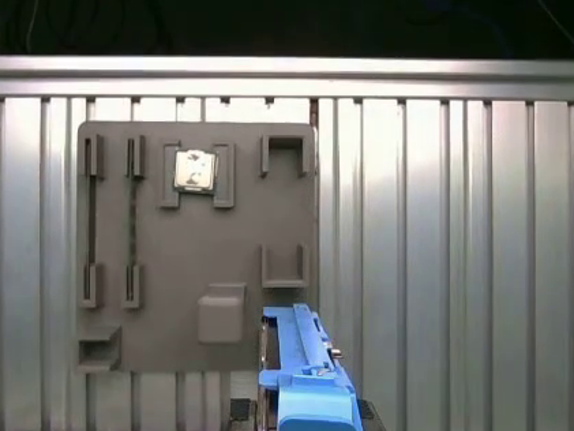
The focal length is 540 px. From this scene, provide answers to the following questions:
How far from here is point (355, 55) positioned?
4.350 ft

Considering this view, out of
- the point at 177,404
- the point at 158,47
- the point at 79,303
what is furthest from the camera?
the point at 158,47

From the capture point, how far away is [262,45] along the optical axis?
130.3 cm

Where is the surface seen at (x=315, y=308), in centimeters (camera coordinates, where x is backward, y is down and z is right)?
(-48.1, 8.3, 2.5)

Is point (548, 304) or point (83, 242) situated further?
point (548, 304)

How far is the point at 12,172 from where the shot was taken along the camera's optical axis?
0.464m

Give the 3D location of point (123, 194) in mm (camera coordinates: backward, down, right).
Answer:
(-461, -18, -141)

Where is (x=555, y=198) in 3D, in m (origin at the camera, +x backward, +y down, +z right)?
(-0.498, -0.016, 0.245)

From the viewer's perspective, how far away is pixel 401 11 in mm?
1334

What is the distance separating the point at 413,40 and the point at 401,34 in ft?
0.110

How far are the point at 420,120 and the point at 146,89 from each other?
246mm

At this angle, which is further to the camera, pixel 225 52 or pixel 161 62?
pixel 225 52

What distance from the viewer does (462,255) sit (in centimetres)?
49.1

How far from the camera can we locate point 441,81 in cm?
49.5

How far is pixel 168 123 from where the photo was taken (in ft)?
1.528

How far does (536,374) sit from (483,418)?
63mm

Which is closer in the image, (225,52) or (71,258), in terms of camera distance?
(71,258)

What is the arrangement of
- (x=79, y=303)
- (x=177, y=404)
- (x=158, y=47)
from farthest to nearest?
(x=158, y=47)
(x=177, y=404)
(x=79, y=303)

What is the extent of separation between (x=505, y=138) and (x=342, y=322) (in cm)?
22.3

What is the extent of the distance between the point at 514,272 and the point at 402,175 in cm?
13.5

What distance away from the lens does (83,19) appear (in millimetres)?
1272

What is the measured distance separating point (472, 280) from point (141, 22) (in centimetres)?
107.7

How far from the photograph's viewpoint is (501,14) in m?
1.357
